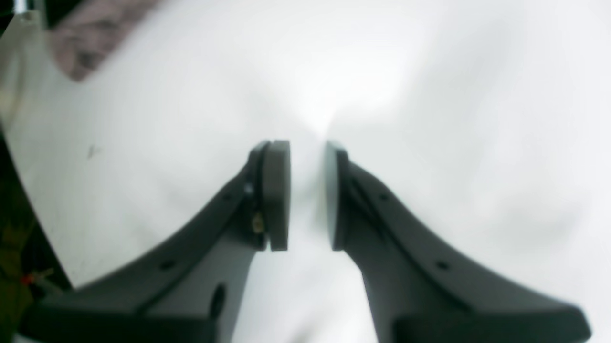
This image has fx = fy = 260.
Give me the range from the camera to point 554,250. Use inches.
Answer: 5.4 inches.
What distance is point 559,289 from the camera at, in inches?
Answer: 5.3 inches.
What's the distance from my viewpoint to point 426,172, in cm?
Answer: 15.8 centimeters.
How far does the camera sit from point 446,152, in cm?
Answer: 15.6 centimeters.
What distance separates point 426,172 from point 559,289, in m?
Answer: 0.089 meters.
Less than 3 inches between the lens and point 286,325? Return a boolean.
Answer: False
